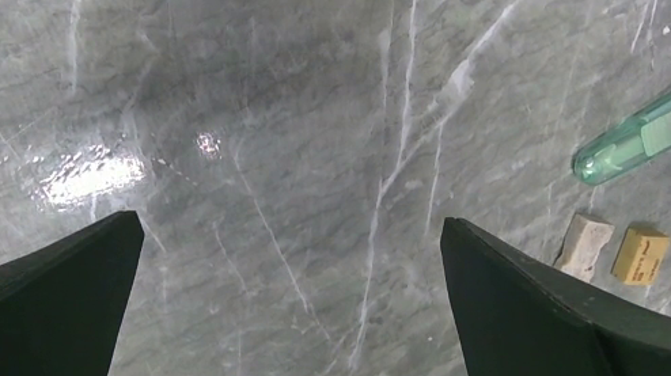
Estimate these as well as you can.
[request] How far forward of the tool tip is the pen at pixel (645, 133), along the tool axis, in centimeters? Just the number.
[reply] 11.2
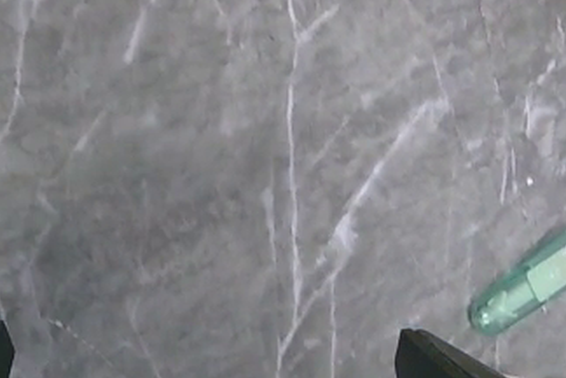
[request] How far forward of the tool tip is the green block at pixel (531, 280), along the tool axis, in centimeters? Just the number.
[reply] 14.5
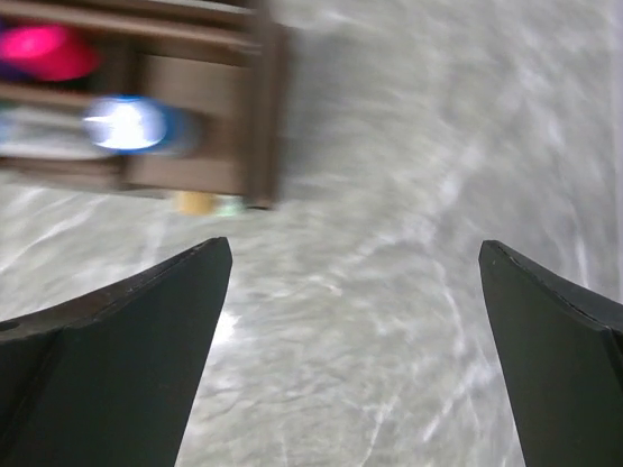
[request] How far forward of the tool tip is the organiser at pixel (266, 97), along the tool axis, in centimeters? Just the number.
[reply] 12.1
